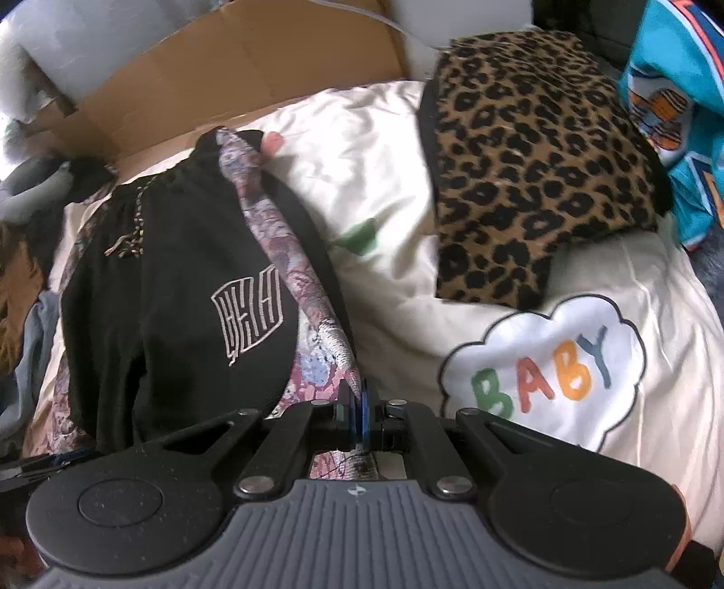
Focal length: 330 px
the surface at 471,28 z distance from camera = 321 mm
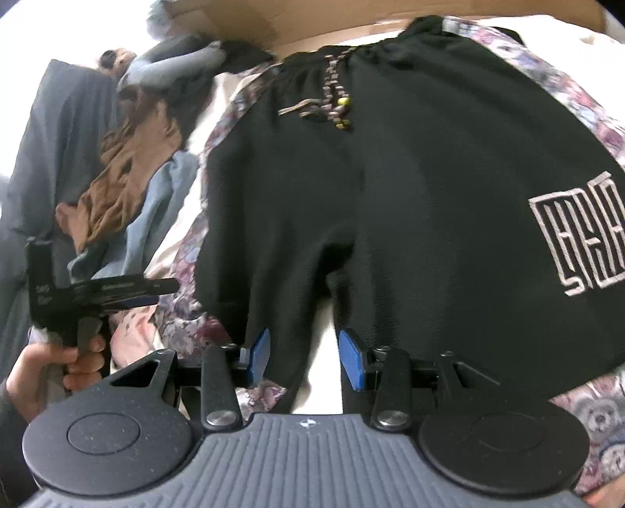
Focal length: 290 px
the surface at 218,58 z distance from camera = 560 mm
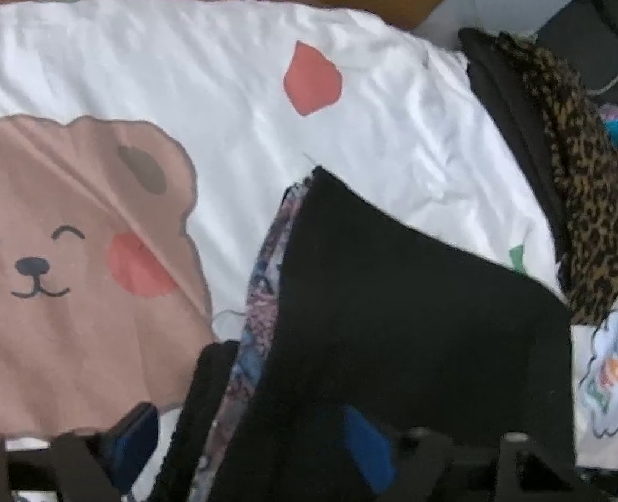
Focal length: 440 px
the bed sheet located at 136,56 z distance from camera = 255 mm
